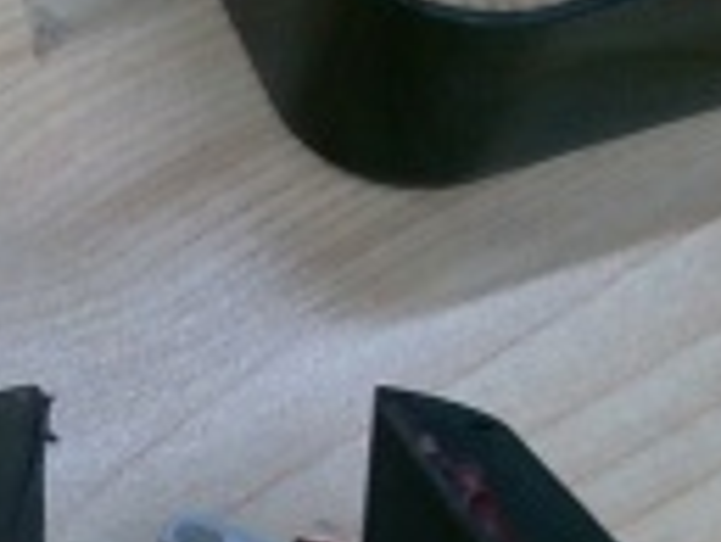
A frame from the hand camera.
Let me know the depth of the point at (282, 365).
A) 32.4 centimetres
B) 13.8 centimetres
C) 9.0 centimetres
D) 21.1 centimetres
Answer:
B
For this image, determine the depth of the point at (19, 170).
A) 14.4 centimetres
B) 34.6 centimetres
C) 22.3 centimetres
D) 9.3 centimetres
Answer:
A
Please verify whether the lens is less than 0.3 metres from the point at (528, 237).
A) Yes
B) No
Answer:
A
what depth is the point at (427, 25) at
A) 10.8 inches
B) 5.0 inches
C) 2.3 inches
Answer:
B
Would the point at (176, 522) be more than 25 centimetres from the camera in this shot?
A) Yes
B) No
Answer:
B
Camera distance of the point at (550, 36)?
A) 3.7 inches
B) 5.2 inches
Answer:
B
